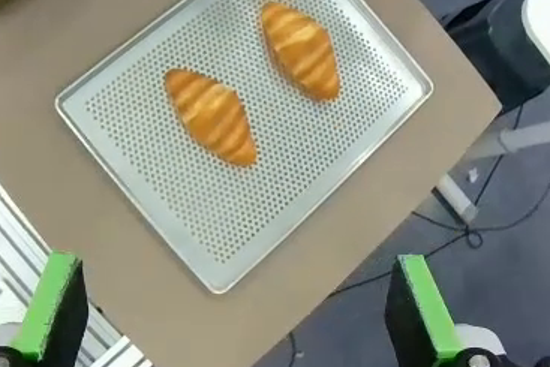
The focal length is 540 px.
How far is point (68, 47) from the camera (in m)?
0.654
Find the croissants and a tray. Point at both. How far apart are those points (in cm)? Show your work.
Croissants: pixel (212, 117), depth ≈ 62.2 cm
Tray: pixel (358, 129), depth ≈ 69.9 cm
Offset across the image ≈ 18.8 cm
Depth offset = 69.9 - 62.2 = 7.7 cm
Distance = √(offset across the image² + depth offset²) = √(18.8² + 7.7²) = 20.3 cm
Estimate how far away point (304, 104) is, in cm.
69.3
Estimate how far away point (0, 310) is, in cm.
69.0
